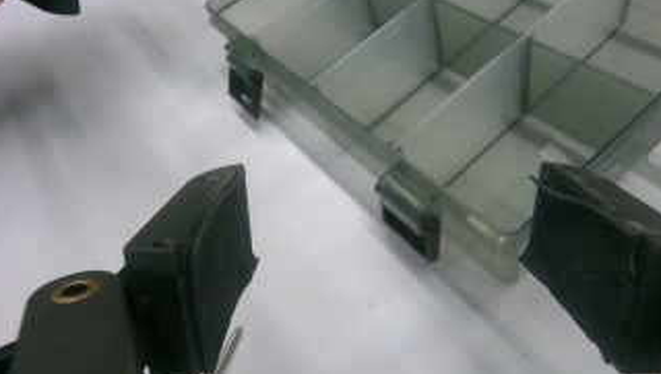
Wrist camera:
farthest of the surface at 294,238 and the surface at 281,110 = surface at 281,110
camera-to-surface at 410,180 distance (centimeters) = 14.2
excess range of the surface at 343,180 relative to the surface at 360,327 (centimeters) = 3.9
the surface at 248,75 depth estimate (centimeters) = 21.3
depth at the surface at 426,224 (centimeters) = 14.3
